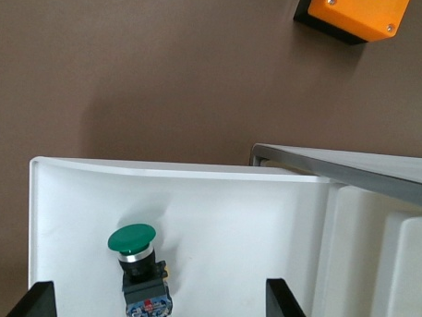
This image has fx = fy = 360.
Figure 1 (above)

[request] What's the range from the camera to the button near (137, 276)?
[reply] Estimated at 28.4 centimeters.
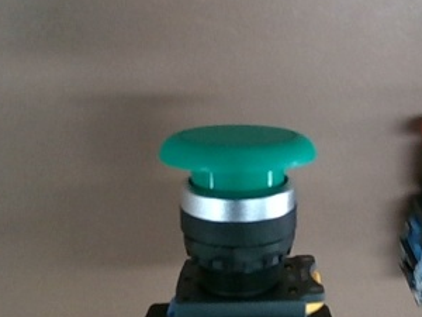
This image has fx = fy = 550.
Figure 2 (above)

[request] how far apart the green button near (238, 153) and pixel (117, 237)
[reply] The distance is about 13.9 centimeters.
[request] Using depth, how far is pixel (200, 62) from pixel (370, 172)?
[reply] Estimated: 8.8 centimeters.
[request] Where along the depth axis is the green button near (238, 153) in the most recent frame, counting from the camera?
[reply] Depth: 12.8 centimeters.
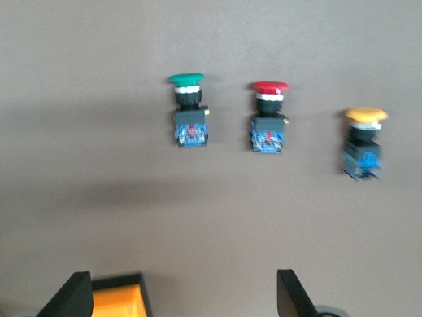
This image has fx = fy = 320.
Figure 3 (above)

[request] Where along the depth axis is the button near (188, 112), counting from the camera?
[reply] I'd estimate 33.9 centimeters.
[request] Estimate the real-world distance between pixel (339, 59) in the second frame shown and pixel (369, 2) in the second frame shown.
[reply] About 2.6 centimeters, straight-line.
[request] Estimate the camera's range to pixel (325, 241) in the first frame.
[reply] Roughly 25.2 centimeters.
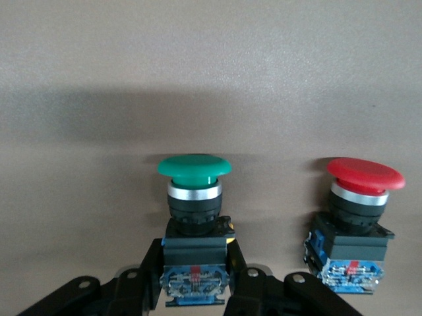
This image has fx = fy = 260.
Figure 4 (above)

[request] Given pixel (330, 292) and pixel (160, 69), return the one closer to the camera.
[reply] That would be pixel (330, 292).
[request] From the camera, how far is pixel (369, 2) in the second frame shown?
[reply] That's 21.2 centimeters.
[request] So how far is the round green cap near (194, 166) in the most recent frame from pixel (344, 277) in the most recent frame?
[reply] About 11.1 centimeters, straight-line.
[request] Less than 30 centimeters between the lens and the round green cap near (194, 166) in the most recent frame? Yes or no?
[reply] Yes
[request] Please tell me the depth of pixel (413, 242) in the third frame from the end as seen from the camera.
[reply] Roughly 22.9 centimeters from the viewpoint.
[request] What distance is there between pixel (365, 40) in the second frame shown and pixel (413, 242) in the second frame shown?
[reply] About 9.0 centimeters, straight-line.
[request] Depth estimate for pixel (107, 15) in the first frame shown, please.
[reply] Pixel (107, 15) in the first frame shown sits about 34.1 centimeters away.
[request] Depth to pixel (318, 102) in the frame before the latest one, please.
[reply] 37.1 centimeters, roughly.
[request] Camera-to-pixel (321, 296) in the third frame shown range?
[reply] That's 44.2 centimeters.
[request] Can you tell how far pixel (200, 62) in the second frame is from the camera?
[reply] Its depth is about 22.4 centimeters.
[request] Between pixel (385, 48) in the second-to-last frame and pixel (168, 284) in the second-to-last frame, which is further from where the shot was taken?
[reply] Pixel (168, 284) in the second-to-last frame, it's more distant.
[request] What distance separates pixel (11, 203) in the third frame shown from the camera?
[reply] About 37.9 centimeters.
